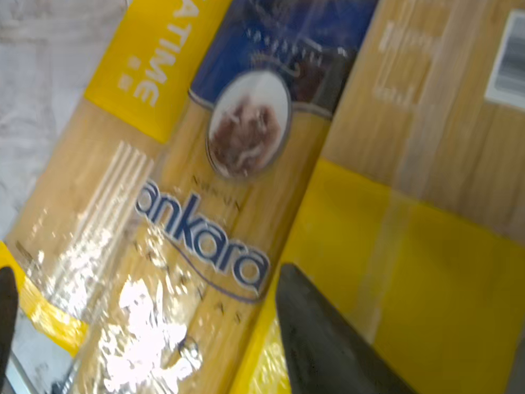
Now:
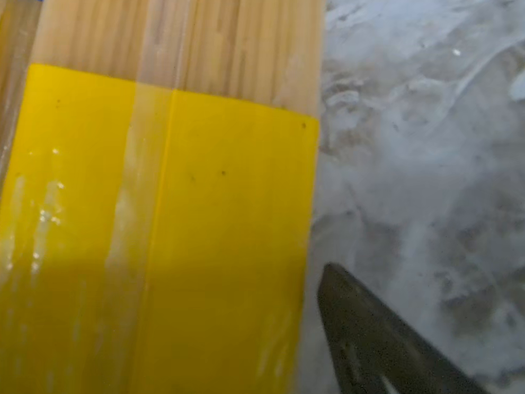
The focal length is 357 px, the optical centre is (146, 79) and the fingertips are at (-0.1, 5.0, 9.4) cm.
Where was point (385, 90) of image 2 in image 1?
out of view
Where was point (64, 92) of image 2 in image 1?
[339, 181]
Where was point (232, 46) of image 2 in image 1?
[470, 184]
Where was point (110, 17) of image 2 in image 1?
[377, 144]
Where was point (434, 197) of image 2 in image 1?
out of view
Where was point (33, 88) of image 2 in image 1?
[318, 173]
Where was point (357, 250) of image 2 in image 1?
out of view
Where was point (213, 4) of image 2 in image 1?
[459, 152]
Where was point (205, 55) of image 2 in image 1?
[447, 184]
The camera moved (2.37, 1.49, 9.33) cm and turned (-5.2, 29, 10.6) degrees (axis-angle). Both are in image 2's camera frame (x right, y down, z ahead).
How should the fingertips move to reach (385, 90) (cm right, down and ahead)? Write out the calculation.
Same point in image 1: out of view, so can't triangulate
Depth ~ 11.5 cm
Right of the camera = (x - centre x) * depth / focal length = (385 - 146) * 11.5 / 357 = 7.7 cm
Down from the camera = (y - centre y) * depth / focal length = (90 - 79) * 11.5 / 357 = 0.4 cm
Offset = (right, down, depth) - fingertips = (7.7, 0.4, 11.5) - (-0.1, 5.0, 9.4) = (7.8, -4.6, 2.1) cm
Would the fingertips close on that exact spot? no
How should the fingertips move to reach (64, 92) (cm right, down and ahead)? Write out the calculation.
Same point in image 1: (339, 181)
Lens distortion: small
With the camera's turn undone = (339, 181) rotated by (5.2, -29, -10.6) degrees = (152, 119)
Shift in x = 152 - 64 = 88 px
Pixels from centre = 152 - 146 = 6 px
Depth = (focal length * move right - pixels from centre * move ahead) / shift = (357 * 2.37 - 6 * 9.33) / 88 = (846.09 - 55.98) / 88 = 790.11 / 88 = 9.0 cm
Right of the camera = (x - centre x) * depth / focal length = (64 - 146) * 9.0 / 357 = -2.1 cm
Down from the camera = (y - centre y) * depth / focal length = (92 - 79) * 9.0 / 357 = 0.3 cm
Offset = (right, down, depth) - fingertips = (-2.1, 0.3, 9.0) - (-0.1, 5.0, 9.4) = (-2.0, -4.7, -0.4) cm
Would the fingertips close on that exact spot? no
